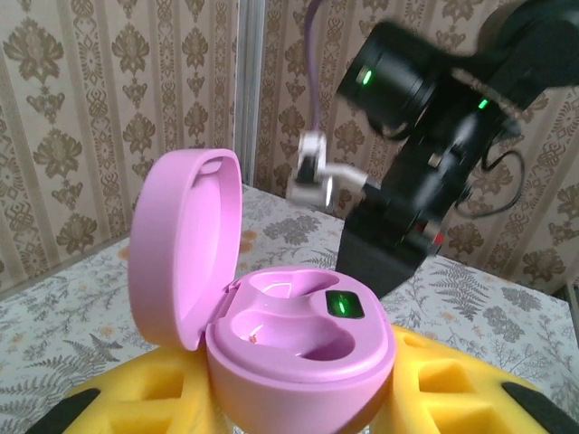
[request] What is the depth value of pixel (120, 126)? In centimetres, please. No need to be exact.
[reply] 58 cm
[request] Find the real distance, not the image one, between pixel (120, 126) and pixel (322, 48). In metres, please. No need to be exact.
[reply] 0.41 m
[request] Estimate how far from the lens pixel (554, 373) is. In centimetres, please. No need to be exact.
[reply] 46 cm
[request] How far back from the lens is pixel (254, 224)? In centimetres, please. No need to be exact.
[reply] 70 cm
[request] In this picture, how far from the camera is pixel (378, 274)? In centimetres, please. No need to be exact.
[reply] 25 cm
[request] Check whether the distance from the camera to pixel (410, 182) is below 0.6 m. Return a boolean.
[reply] true
